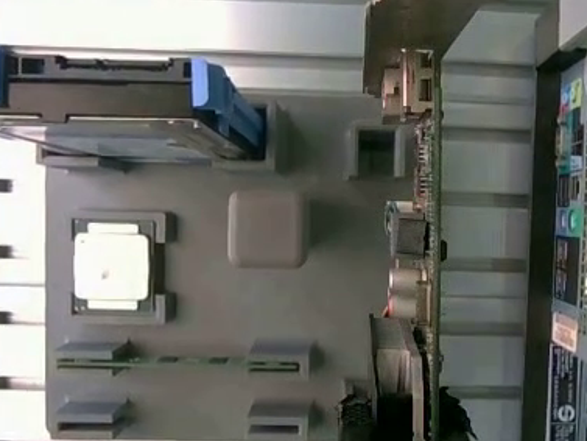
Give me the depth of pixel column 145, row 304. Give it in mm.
The distance between the lens and pixel column 145, row 304 is 366 millimeters.
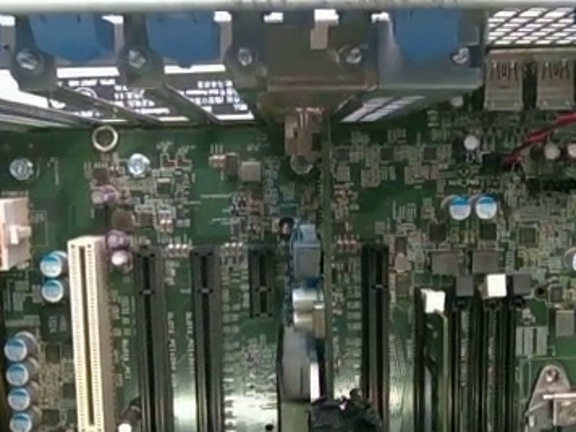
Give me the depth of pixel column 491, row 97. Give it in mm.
The distance between the lens and pixel column 491, row 97 is 215 millimeters.
